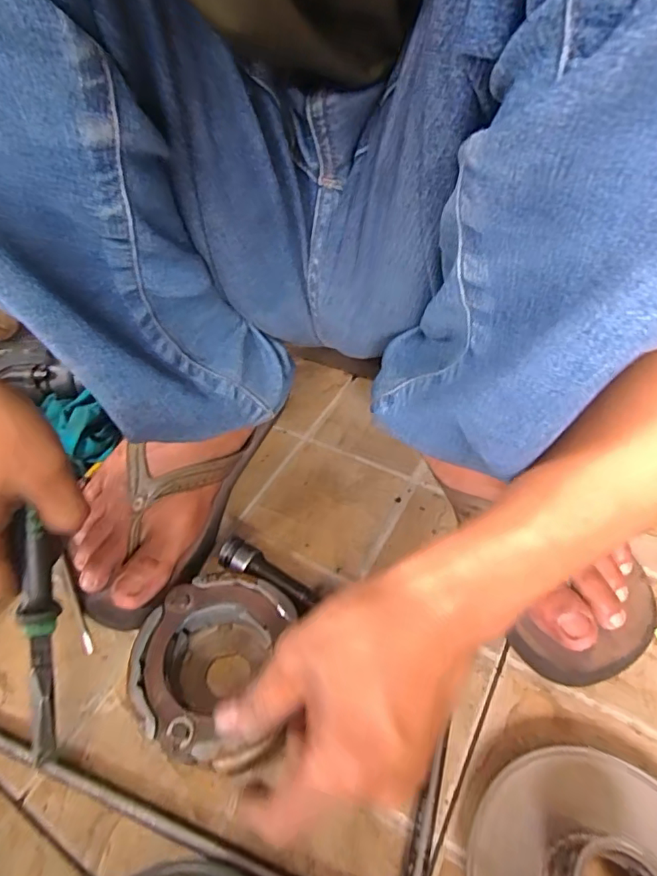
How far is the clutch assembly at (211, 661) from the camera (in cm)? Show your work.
Edges: (215, 573), (215, 771)
Real size ≈ 11.7 cm
Size in pixels = 771 - 573 = 198 px
Focal length ≈ 520 px
Depth = focal length · real size / size in pixels = 520 · 11.7 / 198 = 30.7 cm
